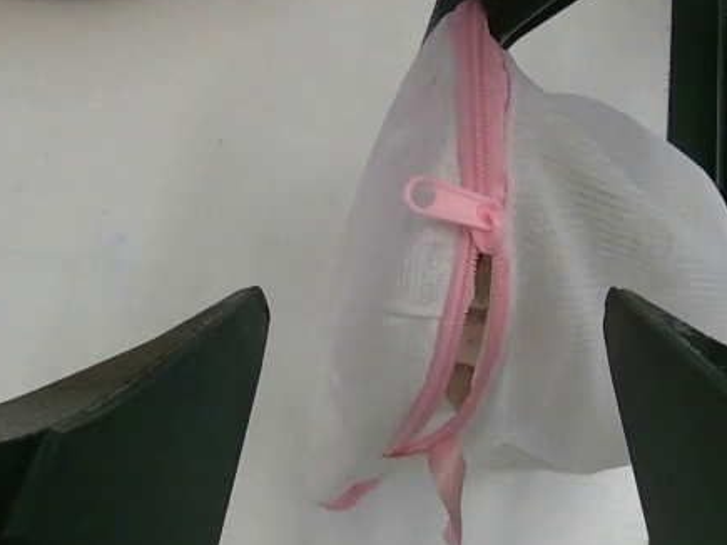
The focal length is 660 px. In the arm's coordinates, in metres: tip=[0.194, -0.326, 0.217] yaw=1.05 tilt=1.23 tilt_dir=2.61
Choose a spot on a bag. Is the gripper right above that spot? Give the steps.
Bag: at (512, 201)
Where the gripper would land: (432, 305)
Gap right in the image ≈ 0.018 m
Gap up in the image ≈ 0.024 m
Image right, in the arm's axes = (cos(yaw), sin(yaw)) = (cos(1.05), sin(1.05)) = (0.498, 0.867)
Image up, in the arm's axes = (-sin(yaw), cos(yaw)) = (-0.867, 0.498)
Move = gap right × image right + gap up × image up = 0.018 × (0.498, 0.867) + 0.024 × (-0.867, 0.498) = (-0.012, 0.028) m
Goal = tip + move = (0.194, -0.326) + (-0.012, 0.028) = (0.182, -0.298) m
Distance to move = √((-0.012)² + 0.028²) = 0.030 m
Lined up (within 0.02 m)? 0.030 ≥ 0.02, so no
